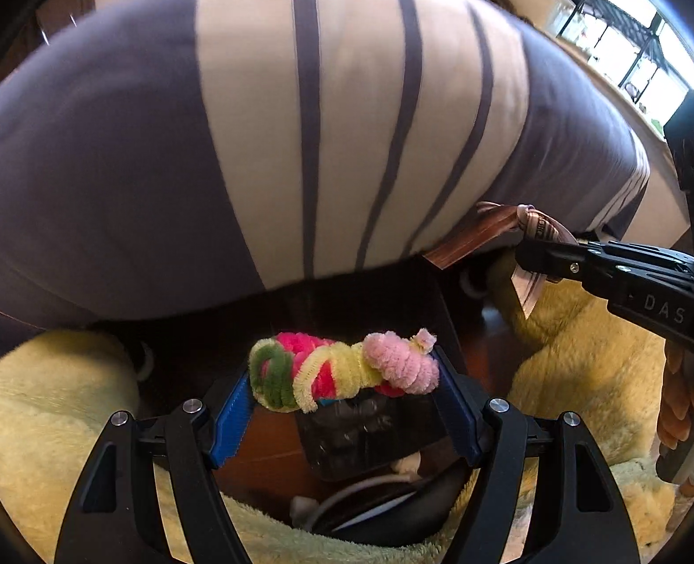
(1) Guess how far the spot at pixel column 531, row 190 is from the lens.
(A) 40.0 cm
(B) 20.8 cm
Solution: B
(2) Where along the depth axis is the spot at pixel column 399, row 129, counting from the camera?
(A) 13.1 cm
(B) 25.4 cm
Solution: A
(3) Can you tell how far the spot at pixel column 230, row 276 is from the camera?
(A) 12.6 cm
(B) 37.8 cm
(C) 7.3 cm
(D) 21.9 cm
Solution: D
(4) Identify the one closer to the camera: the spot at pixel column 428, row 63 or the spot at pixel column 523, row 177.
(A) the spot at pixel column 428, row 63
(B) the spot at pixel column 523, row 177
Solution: A
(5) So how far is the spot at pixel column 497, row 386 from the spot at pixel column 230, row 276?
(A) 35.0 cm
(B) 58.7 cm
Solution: B
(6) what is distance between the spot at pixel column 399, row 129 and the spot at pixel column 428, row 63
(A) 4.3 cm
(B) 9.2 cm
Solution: A
